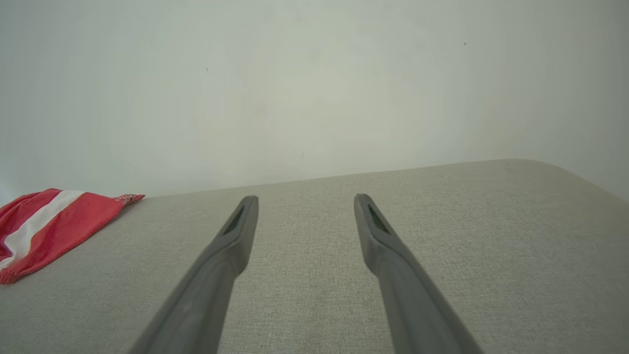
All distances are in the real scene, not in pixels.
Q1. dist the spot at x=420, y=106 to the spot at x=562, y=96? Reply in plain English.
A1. The Euclidean distance from the spot at x=420, y=106 to the spot at x=562, y=96 measures 0.295 meters.

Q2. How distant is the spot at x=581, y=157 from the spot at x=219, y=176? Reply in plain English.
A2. The spot at x=581, y=157 lies at a distance from the spot at x=219, y=176 of about 0.909 meters.

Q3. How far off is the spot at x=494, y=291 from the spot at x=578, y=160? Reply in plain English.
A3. Going straight from the spot at x=578, y=160 to the spot at x=494, y=291 covers 0.595 meters.

